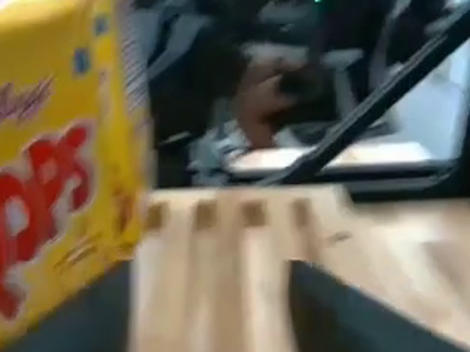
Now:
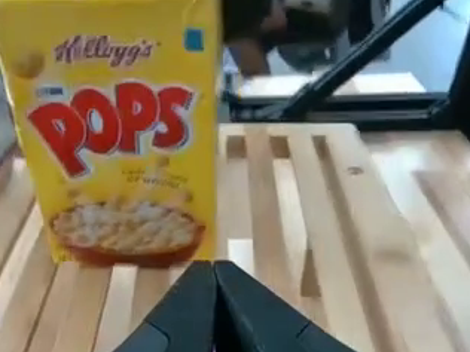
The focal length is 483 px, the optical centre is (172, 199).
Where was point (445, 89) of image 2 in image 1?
[451, 156]
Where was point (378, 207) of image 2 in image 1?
[366, 279]
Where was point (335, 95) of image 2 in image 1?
[333, 165]
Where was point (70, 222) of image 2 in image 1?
out of view
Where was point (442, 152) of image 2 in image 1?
[454, 221]
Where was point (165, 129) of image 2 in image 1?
[76, 183]
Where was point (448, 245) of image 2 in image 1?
[468, 325]
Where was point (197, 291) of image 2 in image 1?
on the gripper
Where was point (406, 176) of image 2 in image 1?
[416, 247]
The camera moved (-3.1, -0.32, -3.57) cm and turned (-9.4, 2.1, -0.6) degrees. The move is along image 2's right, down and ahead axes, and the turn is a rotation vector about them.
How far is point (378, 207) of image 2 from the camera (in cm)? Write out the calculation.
In image 1: (366, 279)
Lens distortion: small
Corrected for the turn = (366, 279) rotated by (9.4, -2.1, 0.6) degrees = (343, 200)
Disparity in x = 343 - 378 = -35 px
Pixels from centre = 343 - 172 = 171 px
Depth = (focal length · move right - pixels from centre · move ahead) / disparity = (483 · (-3.1) - 171 · (-3.57)) / (-35) = (-1497.3 - (-610.47)) / (-35) = -886.83 / (-35) = 25.3 cm
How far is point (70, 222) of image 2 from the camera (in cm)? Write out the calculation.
In image 1: out of view, so can't triangulate
Depth by eye ≈ 20.6 cm
